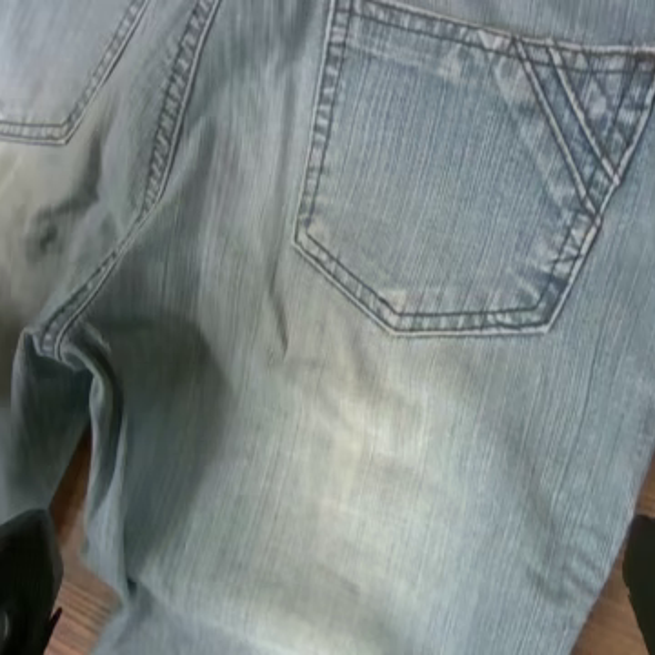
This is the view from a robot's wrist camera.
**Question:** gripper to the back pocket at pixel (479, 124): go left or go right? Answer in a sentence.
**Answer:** Aligning the TCP with the back pocket at pixel (479, 124) requires a shift to the right.

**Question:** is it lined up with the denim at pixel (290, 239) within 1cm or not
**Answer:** No.

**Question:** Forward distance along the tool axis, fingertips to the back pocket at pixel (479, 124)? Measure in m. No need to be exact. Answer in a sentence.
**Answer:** The approach depth from the fingertips to the back pocket at pixel (479, 124) is about 0.18m.

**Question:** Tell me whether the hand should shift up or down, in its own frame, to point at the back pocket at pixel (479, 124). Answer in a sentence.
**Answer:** For pointing at the back pocket at pixel (479, 124), the required vertical shift in the gripper frame is up.

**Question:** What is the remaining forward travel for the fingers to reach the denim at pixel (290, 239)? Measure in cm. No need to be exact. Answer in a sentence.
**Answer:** Depth-wise, along the approach, the denim at pixel (290, 239) lies in front of the fingers by 19cm.

